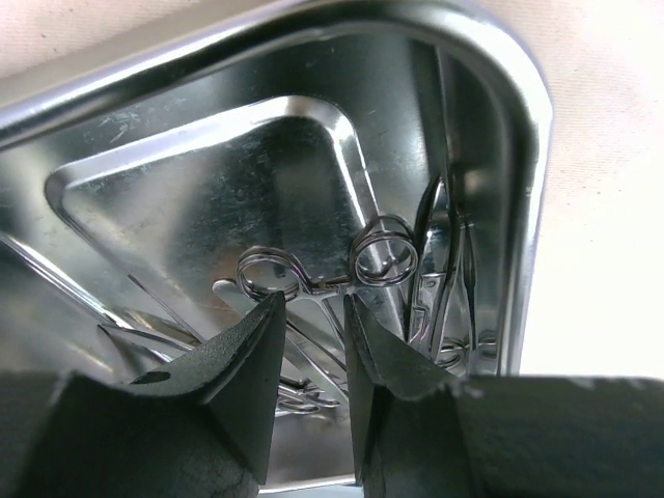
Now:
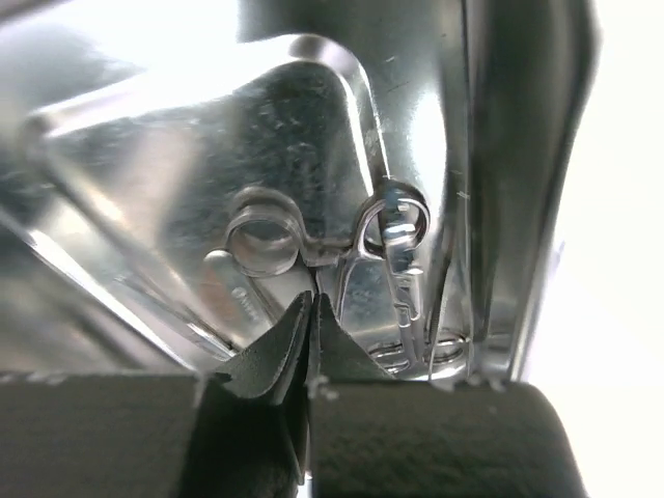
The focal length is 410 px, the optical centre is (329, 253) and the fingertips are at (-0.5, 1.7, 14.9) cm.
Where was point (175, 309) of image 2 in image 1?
[191, 330]
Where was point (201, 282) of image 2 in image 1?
[211, 307]
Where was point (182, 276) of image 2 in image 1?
[193, 302]
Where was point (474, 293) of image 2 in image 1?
[468, 309]
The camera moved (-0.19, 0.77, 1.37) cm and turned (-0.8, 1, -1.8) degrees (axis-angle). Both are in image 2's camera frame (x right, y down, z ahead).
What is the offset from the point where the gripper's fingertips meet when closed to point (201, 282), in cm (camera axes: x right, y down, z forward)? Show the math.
Same point in image 1: (211, 307)
Lens distortion: small
Corrected for the turn = (211, 307) rotated by (0.8, -1, 1.8) degrees = (202, 298)
Disparity in y = 298 - 282 = 16 px
Pixels from centre = 298 - 253 = 45 px
Depth = (focal length × move down - pixels from centre × move ahead) / disparity = (410 × 0.77 - 45 × 1.37) / 16 = (315.7 - 61.65) / 16 = 254.05 / 16 = 15.9 cm
Right of the camera = (x - centre x) × depth / focal length = (201 - 329) × 15.9 / 410 = -5.0 cm
Down from the camera = (y - centre y) × depth / focal length = (282 - 253) × 15.9 / 410 = 1.1 cm
From the fingertips = (right, down, depth) - fingertips = (-5.0, 1.1, 15.9) - (-0.5, 1.7, 14.9) = (-4.5, -0.6, 1.0) cm
Would closing now pinch that exact spot? maybe
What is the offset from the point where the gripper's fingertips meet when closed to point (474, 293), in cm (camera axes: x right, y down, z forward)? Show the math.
Same point in image 1: (468, 309)
Lens distortion: small
Corrected for the turn = (468, 309) rotated by (0.8, -1, 1.8) degrees = (458, 307)
Disparity in x = 458 - 474 = -16 px
Pixels from centre = 458 - 329 = 129 px
Depth = (focal length × move right - pixels from centre × move ahead) / disparity = (410 × (-0.19) - 129 × 1.37) / (-16) = (-77.9 - 176.73) / (-16) = -254.63 / (-16) = 15.9 cm
Right of the camera = (x - centre x) × depth / focal length = (474 - 329) × 15.9 / 410 = 5.6 cm
Down from the camera = (y - centre y) × depth / focal length = (293 - 253) × 15.9 / 410 = 1.6 cm
From the fingertips = (right, down, depth) - fingertips = (5.6, 1.6, 15.9) - (-0.5, 1.7, 14.9) = (6.1, -0.1, 1.0) cm
Would closing now pinch that exact spot? no
